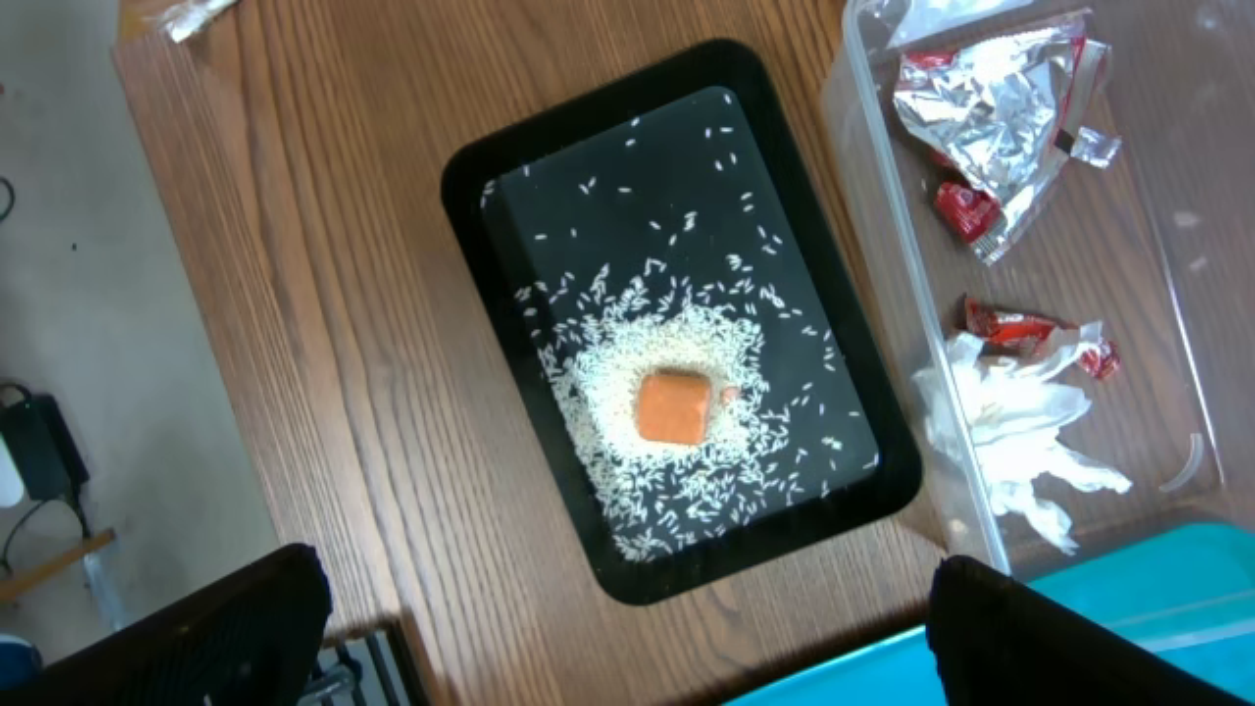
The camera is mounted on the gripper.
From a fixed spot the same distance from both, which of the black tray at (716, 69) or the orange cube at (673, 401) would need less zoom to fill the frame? the black tray
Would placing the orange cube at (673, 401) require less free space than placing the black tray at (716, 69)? yes
